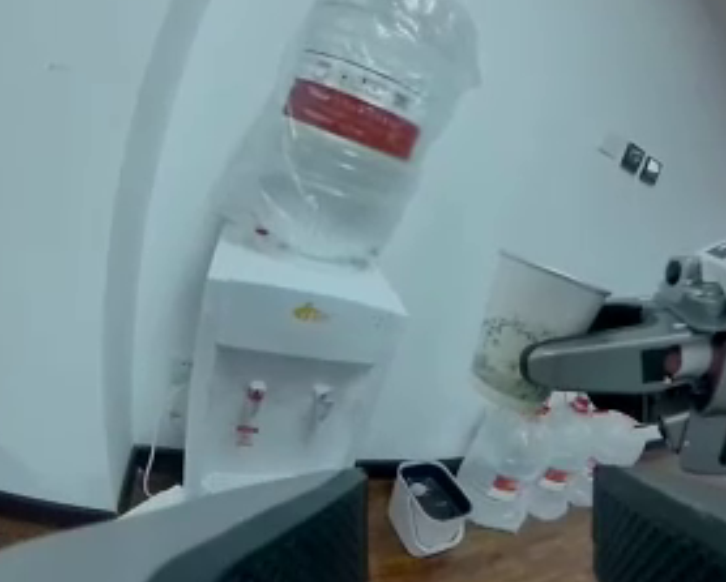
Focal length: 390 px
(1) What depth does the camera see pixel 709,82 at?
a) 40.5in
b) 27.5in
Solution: a) 40.5in
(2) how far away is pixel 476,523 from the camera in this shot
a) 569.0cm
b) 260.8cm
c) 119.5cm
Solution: c) 119.5cm
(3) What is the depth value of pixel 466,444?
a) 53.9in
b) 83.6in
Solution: a) 53.9in
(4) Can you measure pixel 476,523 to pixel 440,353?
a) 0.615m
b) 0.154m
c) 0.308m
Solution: a) 0.615m
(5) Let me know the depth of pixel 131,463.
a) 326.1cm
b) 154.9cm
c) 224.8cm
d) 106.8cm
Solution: d) 106.8cm
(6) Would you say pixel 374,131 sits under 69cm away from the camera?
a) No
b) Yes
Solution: b) Yes
